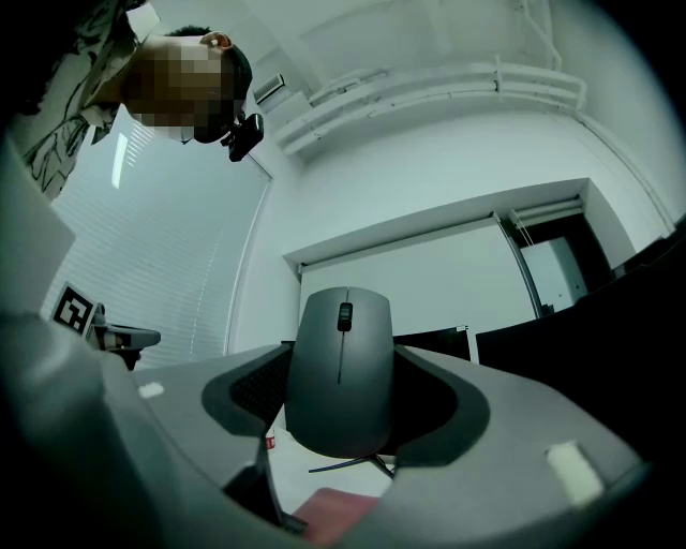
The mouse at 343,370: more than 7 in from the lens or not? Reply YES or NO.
NO
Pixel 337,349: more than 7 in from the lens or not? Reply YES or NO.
NO
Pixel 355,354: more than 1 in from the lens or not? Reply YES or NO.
YES
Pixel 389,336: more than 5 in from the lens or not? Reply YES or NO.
NO
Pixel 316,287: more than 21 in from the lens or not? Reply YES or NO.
YES
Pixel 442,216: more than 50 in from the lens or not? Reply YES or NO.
NO
